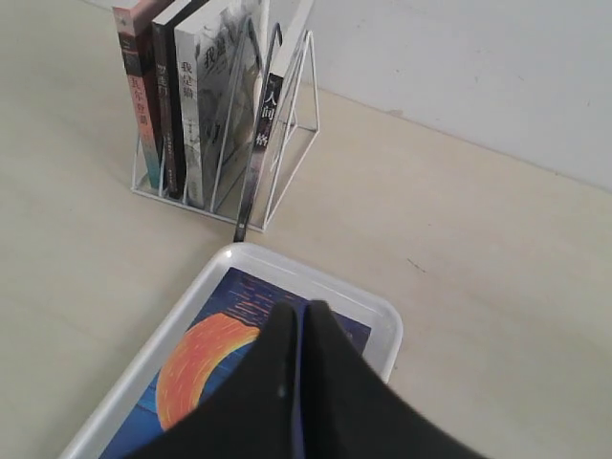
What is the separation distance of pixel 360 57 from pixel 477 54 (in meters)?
0.151

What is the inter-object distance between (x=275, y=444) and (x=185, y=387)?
0.355 metres

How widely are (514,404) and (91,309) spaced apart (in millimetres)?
379

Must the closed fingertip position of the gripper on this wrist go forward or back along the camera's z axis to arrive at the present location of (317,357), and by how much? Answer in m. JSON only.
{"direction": "back", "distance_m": 0.030}

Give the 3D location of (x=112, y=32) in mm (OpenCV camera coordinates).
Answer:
(-309, -285, 766)

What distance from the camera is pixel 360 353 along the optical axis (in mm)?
413

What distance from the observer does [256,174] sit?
0.409 metres

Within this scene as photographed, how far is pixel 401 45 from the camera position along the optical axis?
59.4cm

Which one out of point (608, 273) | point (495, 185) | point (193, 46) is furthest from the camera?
point (495, 185)

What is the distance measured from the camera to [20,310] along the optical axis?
1.397 ft

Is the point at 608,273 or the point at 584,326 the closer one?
the point at 584,326

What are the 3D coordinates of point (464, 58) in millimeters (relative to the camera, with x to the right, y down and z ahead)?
(191, -181, 567)

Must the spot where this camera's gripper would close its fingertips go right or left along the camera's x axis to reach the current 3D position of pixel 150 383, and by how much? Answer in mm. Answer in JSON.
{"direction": "left", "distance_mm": 124}

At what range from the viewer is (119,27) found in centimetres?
40.0

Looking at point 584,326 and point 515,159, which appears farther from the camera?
point 515,159

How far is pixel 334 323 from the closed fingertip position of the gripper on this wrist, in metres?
0.019

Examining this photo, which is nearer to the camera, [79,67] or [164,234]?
[164,234]

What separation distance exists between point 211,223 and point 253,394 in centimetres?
44.5

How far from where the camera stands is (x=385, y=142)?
2.049 feet

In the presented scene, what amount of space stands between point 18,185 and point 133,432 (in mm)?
320

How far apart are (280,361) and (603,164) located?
1.991ft

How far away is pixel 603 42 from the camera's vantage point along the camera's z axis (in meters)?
0.486

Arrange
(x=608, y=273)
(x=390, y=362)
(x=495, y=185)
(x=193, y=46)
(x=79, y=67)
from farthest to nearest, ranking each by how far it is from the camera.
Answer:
(x=79, y=67)
(x=495, y=185)
(x=608, y=273)
(x=390, y=362)
(x=193, y=46)

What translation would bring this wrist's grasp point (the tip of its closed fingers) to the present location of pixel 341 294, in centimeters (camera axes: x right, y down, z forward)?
(3.7, 4.9, 33.5)

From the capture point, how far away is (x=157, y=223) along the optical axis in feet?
1.661

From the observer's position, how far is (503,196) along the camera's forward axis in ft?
1.866

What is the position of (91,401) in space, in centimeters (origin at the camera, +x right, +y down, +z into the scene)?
(-16.9, 15.1, 37.7)
